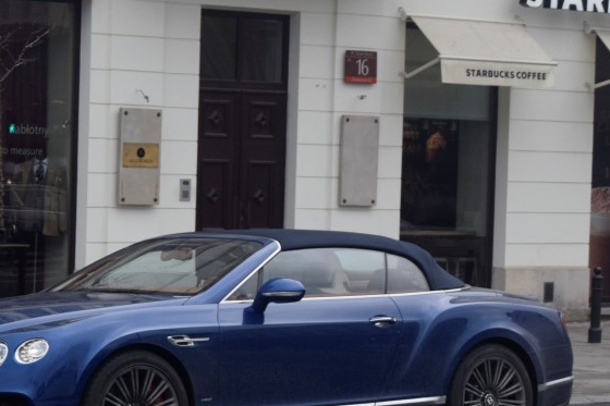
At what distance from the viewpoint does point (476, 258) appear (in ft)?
81.1

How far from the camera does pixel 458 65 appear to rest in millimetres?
22955

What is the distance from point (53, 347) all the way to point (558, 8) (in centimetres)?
1545

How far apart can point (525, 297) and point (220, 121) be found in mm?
9972

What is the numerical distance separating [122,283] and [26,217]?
9601 mm

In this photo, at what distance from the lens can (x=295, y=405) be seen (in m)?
11.3

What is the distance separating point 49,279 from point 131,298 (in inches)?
408

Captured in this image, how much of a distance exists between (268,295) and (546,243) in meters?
14.3

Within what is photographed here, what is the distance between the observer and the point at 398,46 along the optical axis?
23.5 meters

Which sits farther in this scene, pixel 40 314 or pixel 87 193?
pixel 87 193

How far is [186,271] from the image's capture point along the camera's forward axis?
11511 millimetres

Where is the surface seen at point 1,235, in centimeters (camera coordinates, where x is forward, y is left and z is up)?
(2080, 339, -36)

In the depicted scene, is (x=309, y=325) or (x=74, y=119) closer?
(x=309, y=325)

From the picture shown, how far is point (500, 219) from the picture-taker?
24579mm

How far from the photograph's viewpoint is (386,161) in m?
23.5

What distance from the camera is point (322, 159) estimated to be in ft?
75.2

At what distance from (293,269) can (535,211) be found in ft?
44.4

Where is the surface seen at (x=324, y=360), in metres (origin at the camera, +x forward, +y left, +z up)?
(11.42, -0.12, -0.96)

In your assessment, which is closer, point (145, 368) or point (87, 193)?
point (145, 368)

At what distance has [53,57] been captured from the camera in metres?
21.1

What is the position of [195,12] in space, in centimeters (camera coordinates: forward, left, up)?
(2180, 127, 221)
